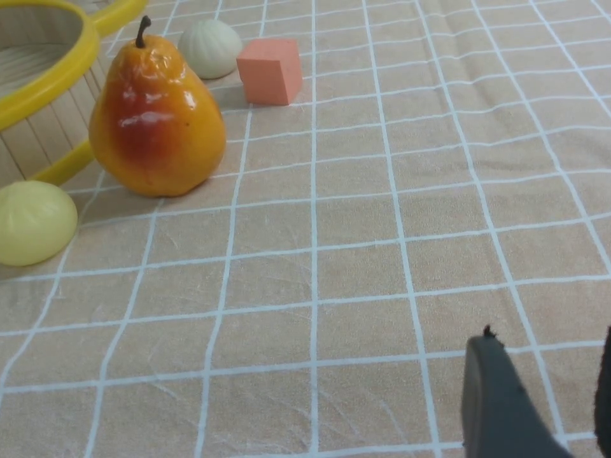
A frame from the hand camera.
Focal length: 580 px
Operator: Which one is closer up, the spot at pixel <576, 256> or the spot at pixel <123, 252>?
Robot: The spot at pixel <576, 256>
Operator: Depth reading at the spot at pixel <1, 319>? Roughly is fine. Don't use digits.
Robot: Thirty-one centimetres
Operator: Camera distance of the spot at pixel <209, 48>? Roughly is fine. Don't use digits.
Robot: Forty-seven centimetres
